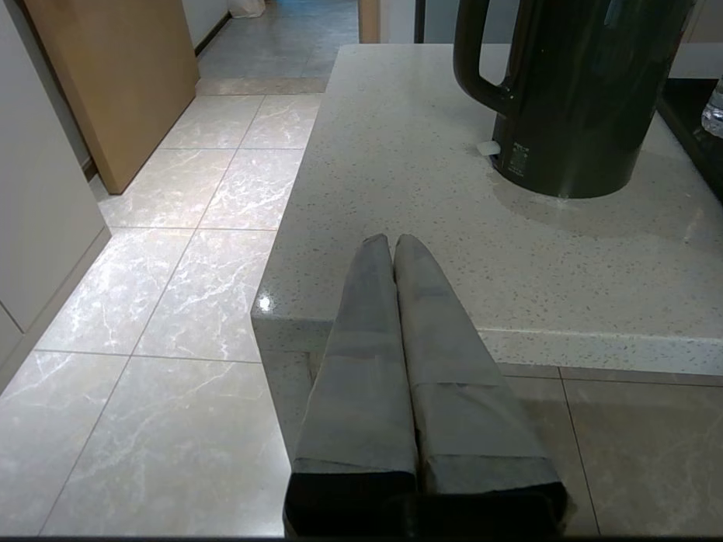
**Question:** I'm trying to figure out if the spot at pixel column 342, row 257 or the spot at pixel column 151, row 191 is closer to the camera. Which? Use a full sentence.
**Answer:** Depth-wise, of the spot at pixel column 342, row 257 and the spot at pixel column 151, row 191, the nearer is the spot at pixel column 342, row 257.

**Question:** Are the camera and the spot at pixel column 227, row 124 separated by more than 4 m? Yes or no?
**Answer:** no

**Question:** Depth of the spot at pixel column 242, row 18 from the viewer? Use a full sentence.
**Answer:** In camera coordinates, the spot at pixel column 242, row 18 has a depth of 2.95 m.

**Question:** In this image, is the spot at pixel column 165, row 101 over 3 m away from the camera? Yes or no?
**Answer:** no

